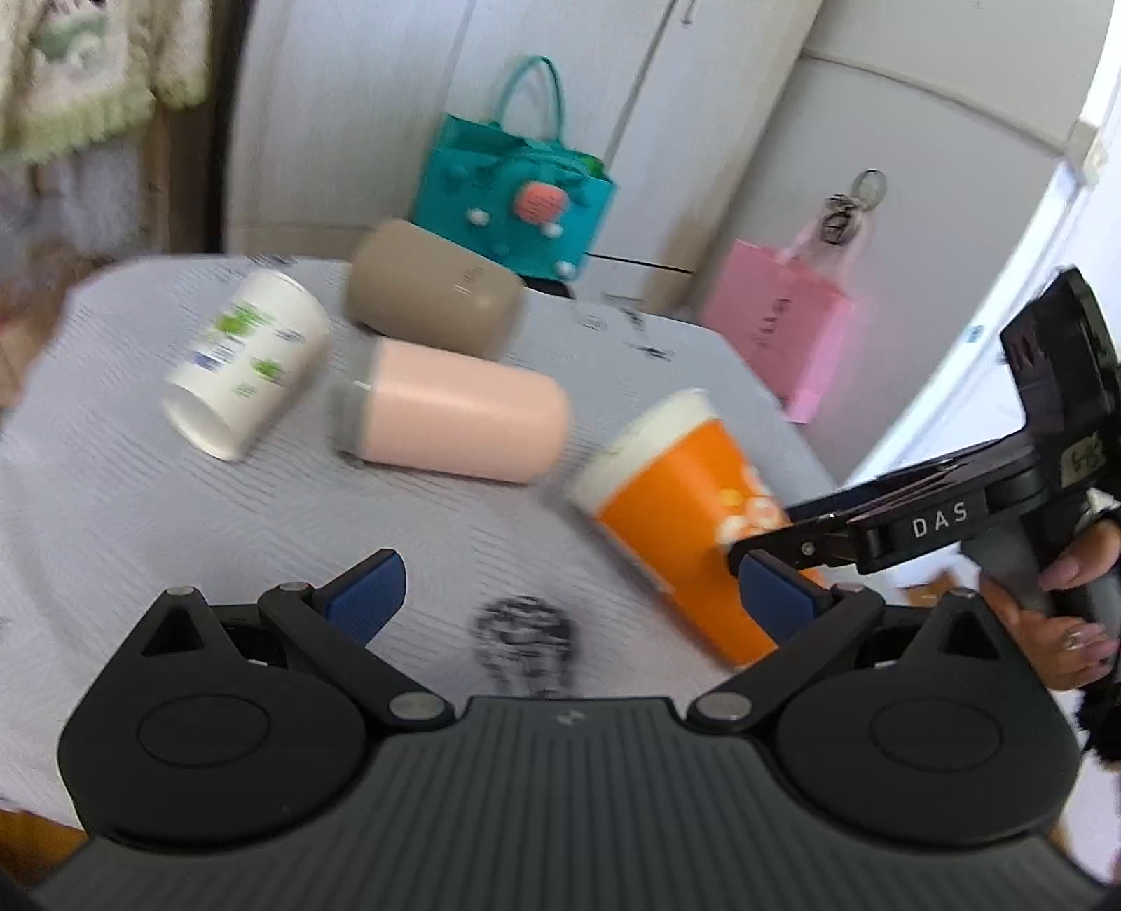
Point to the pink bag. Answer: (778, 329)
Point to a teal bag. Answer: (512, 182)
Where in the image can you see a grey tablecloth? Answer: (141, 504)
